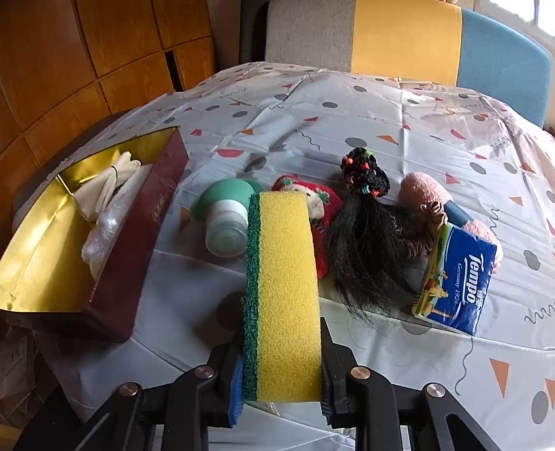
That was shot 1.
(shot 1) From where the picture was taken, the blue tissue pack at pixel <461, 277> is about 14 cm away.
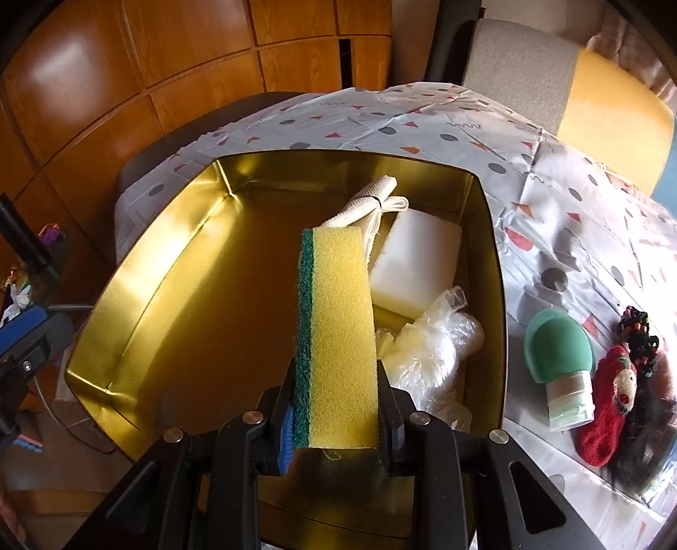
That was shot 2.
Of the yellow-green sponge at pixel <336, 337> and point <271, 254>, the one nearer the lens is the yellow-green sponge at pixel <336, 337>.
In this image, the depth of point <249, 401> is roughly 15 cm.
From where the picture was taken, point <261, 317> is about 19 cm away.
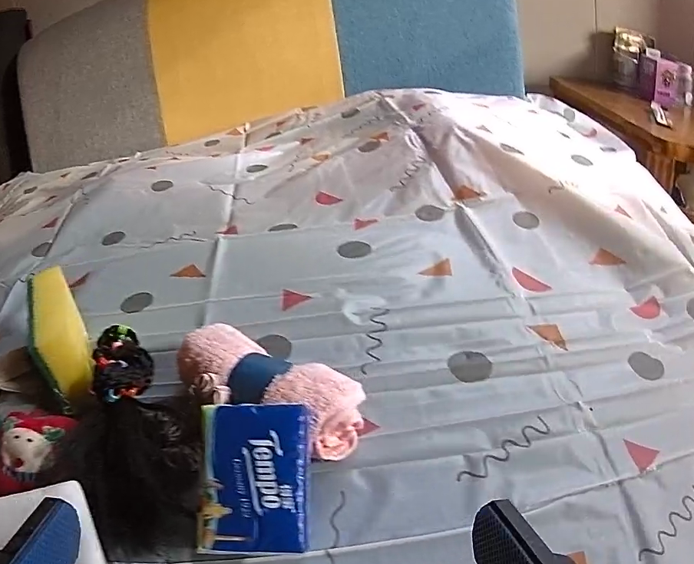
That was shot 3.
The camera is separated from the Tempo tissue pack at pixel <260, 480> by 20 cm.
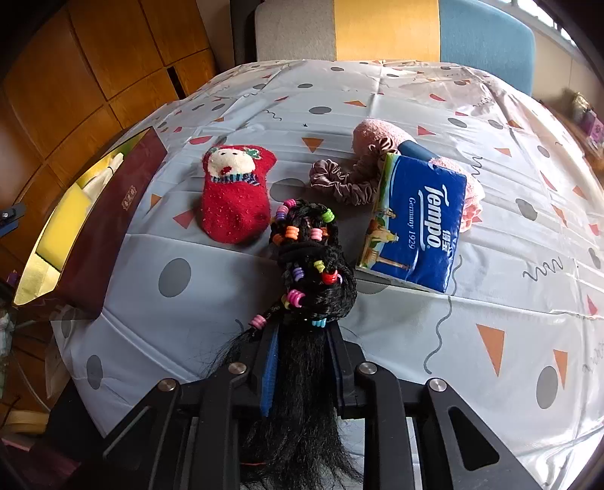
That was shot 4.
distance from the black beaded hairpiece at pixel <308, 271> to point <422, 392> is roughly 7 cm
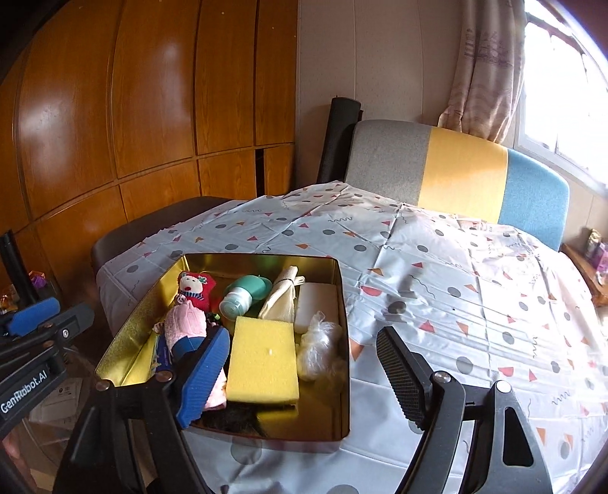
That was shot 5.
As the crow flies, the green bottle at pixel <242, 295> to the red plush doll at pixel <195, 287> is 8 cm.
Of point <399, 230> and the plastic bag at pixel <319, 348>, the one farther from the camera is point <399, 230>.
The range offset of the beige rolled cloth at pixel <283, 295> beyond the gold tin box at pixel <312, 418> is 11 cm.
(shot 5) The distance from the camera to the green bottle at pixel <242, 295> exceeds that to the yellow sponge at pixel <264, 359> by 9 cm.
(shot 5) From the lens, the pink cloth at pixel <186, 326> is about 22 cm away.
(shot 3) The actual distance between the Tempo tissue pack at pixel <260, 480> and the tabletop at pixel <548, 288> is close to 29 cm.
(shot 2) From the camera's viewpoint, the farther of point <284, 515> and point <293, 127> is point <293, 127>.
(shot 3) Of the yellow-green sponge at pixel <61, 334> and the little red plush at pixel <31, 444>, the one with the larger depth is the yellow-green sponge.
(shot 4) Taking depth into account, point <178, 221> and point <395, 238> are 18 cm apart.
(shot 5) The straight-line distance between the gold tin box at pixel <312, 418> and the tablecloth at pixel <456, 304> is 32 cm.
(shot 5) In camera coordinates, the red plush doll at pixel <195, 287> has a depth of 32 cm.
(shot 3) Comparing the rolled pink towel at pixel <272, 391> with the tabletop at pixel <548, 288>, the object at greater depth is the tabletop.
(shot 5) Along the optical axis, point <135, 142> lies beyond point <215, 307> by 30 cm.
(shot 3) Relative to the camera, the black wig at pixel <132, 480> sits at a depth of 21 cm.
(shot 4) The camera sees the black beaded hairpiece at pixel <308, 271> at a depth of 11 cm.
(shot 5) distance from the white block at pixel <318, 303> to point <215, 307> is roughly 16 cm
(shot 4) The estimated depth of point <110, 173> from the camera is 23 cm.
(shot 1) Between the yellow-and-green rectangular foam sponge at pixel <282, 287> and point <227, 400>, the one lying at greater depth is the yellow-and-green rectangular foam sponge at pixel <282, 287>.
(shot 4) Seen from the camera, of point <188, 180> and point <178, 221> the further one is point <188, 180>.
